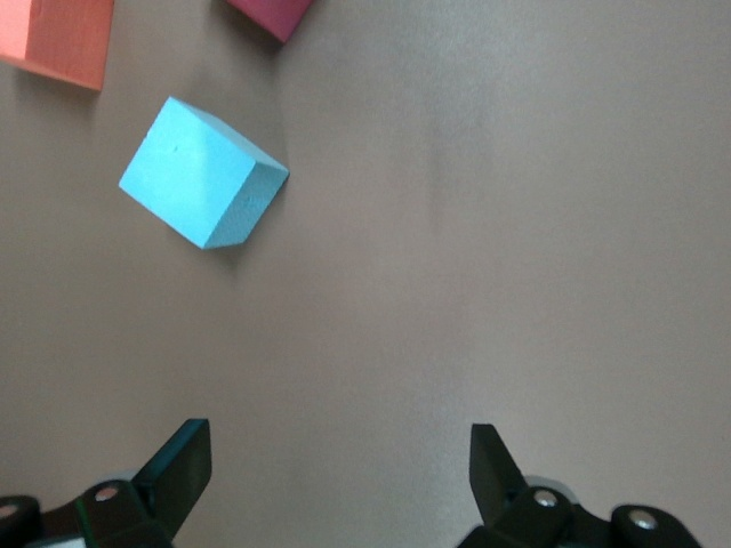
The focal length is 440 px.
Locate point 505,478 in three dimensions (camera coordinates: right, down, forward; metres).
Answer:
(0.036, 0.052, 0.115)

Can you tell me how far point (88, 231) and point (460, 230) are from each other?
0.27 m

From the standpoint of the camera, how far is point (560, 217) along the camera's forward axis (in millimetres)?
275

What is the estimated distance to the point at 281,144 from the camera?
0.29 m

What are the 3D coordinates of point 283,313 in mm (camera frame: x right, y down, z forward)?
(-59, 24, 308)

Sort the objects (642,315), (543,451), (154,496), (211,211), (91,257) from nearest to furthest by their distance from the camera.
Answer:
(154,496), (211,211), (642,315), (543,451), (91,257)

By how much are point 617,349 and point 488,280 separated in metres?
0.09

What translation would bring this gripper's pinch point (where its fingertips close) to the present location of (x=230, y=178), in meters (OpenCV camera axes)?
(-0.065, -0.117, 0.076)

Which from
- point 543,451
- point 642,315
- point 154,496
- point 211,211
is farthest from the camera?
point 543,451

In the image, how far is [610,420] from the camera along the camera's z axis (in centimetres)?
28.8

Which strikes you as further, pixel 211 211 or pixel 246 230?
pixel 246 230

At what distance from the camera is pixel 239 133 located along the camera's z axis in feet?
0.97

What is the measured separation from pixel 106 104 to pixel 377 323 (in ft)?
0.79

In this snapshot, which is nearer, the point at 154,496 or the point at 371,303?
the point at 154,496

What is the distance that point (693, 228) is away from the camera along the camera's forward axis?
265mm

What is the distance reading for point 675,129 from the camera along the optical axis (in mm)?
259

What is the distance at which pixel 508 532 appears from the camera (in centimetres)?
8.9

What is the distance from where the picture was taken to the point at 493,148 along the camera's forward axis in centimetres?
27.4

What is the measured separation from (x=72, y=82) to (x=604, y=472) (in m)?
0.44

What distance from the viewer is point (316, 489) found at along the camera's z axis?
1.061ft

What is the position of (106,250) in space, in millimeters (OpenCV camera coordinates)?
(-190, -21, 319)

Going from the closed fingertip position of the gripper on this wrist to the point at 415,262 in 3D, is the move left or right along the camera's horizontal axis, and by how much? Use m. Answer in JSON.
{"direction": "right", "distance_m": 0.041}

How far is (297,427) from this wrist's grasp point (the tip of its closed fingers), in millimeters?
166

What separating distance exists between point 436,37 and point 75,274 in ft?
0.99

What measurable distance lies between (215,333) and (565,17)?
30.4 cm

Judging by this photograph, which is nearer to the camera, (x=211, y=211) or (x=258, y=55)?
(x=211, y=211)

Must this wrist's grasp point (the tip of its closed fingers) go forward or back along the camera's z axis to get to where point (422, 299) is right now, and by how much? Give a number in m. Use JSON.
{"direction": "forward", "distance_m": 0.129}
